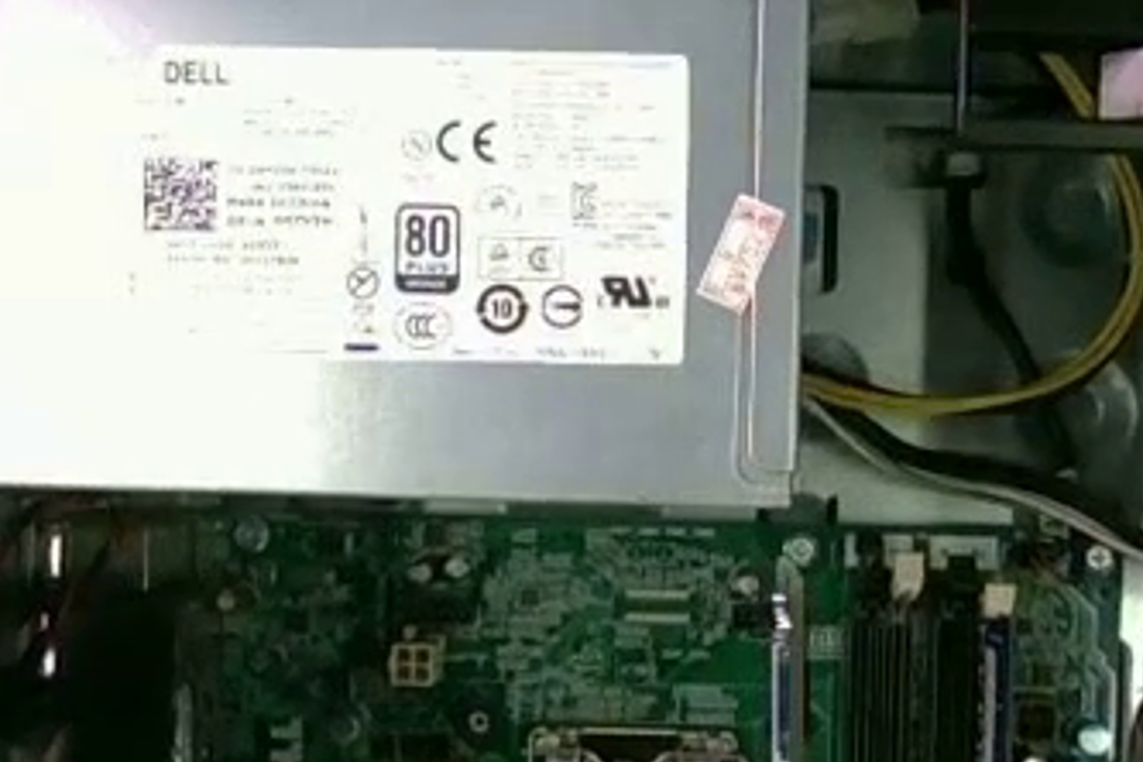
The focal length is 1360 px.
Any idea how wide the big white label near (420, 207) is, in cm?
4 centimetres
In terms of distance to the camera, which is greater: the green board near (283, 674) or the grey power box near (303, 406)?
the green board
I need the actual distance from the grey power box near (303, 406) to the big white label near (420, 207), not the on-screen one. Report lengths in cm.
3 centimetres
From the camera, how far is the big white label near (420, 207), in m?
0.19 metres
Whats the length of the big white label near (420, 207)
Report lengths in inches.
3 inches
